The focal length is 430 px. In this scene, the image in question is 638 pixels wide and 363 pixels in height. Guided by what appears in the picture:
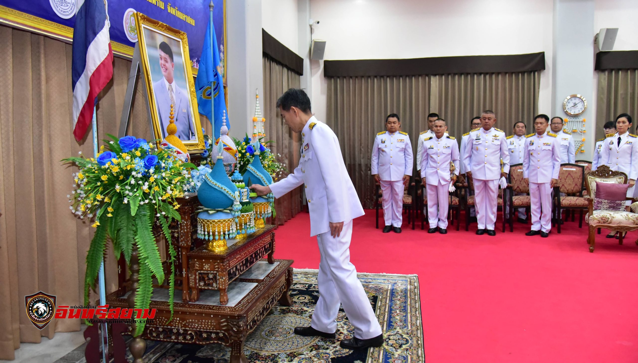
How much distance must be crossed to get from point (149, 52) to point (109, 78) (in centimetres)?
56

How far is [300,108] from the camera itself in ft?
8.19

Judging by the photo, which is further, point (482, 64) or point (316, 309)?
point (482, 64)

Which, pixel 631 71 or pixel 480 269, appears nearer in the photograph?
pixel 480 269

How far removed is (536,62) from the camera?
291 inches

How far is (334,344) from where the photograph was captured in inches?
101

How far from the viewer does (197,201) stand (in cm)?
242

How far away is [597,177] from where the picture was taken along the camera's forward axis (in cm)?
508

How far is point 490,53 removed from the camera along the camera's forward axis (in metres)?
7.68

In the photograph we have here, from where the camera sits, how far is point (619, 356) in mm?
2404

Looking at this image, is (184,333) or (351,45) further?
(351,45)

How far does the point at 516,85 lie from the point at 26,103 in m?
7.43

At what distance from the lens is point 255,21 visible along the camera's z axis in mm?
5055

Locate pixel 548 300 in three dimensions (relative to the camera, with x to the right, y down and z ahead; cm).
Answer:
(175, 91, 327)

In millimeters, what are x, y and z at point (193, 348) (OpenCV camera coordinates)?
(-745, 994, 2541)

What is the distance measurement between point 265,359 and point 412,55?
6724 mm

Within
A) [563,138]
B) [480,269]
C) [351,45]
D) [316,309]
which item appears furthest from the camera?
[351,45]

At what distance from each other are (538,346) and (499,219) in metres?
4.59

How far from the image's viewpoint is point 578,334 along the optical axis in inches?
106

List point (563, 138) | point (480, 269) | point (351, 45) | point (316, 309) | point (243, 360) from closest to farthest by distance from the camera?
point (243, 360) → point (316, 309) → point (480, 269) → point (563, 138) → point (351, 45)

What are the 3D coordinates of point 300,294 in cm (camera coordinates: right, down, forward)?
(-14, 90, 340)

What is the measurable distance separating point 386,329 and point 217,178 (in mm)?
1468

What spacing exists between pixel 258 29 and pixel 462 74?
13.9 feet
